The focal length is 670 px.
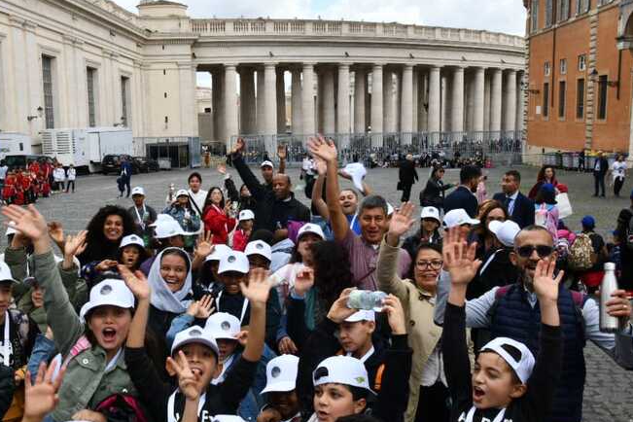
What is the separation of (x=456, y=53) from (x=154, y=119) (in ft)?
110

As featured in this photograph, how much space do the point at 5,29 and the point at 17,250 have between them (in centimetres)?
4119

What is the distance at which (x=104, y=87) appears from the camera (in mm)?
54964

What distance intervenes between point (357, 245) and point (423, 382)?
5.13ft

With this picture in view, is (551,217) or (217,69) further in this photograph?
(217,69)

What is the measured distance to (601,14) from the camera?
35.4 meters

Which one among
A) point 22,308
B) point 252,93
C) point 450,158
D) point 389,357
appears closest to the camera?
point 389,357

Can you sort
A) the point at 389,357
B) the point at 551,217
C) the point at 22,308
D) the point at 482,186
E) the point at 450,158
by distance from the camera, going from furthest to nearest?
the point at 450,158, the point at 482,186, the point at 551,217, the point at 22,308, the point at 389,357

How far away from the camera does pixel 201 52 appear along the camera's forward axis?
64.0m

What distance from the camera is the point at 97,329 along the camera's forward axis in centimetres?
352

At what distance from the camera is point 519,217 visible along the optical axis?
9038 millimetres

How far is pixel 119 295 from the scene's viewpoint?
11.7 ft

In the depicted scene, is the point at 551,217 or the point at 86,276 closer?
the point at 86,276

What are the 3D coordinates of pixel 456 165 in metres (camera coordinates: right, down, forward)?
(10.29, -3.30, 51.50)

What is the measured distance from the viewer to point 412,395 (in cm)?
405

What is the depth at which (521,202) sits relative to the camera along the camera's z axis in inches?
361

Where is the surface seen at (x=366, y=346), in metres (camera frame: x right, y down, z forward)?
(0.27, 0.75, 3.73)

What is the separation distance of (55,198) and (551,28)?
101 feet

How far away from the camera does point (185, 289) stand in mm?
5005

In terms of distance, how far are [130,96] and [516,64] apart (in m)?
47.0

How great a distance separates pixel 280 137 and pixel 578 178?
108ft

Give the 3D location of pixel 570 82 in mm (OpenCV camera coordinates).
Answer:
(14198, -7201, 40018)

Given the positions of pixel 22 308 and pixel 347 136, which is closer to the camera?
pixel 22 308
